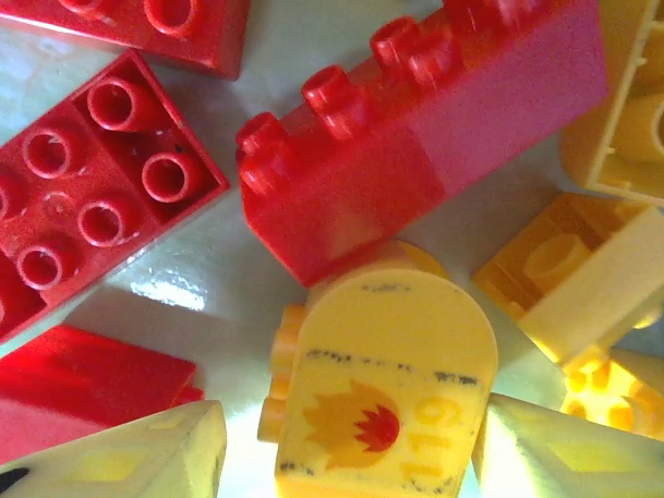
Report the depth value at the long red brick at 423,131.
A. 13.3 cm
B. 3.5 cm
C. 6.8 cm
D. 1.8 cm
C. 6.8 cm
How far is the point at 504,250 from where the picture was taken?
A. 5.0 cm
B. 10.5 cm
C. 2.4 cm
B. 10.5 cm
What's the depth to the point at 21,242?
A. 4.0 cm
B. 8.8 cm
B. 8.8 cm
Need the camera-distance difference: the point at 490,207 minus the point at 379,405.
A. 3.4 cm
B. 2.4 cm
B. 2.4 cm
